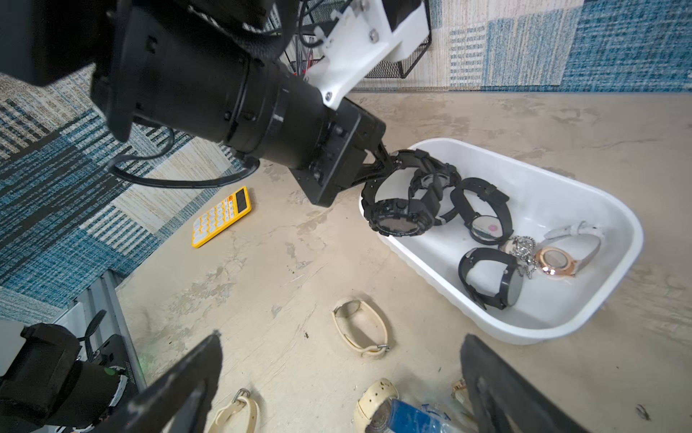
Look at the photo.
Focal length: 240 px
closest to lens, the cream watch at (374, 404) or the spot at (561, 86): the cream watch at (374, 404)
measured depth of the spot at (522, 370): 220 mm
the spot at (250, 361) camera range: 313 mm
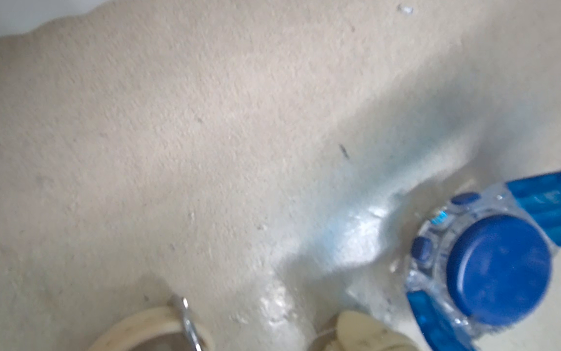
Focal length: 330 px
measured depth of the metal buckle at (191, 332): 93 mm
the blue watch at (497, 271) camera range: 104 mm
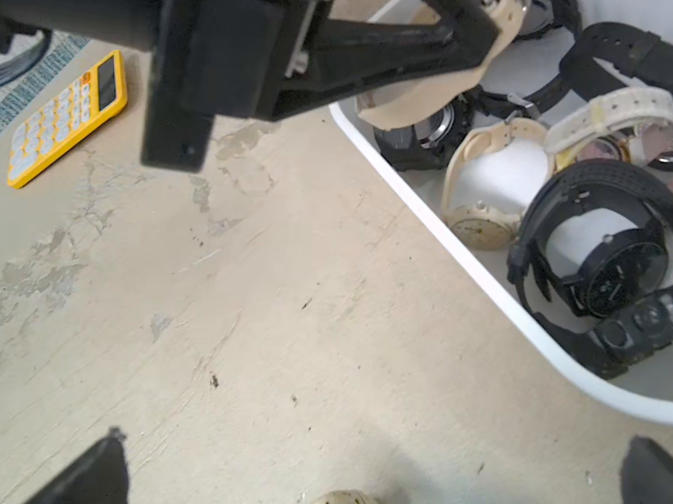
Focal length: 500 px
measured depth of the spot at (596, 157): 225 mm
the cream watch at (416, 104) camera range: 183 mm
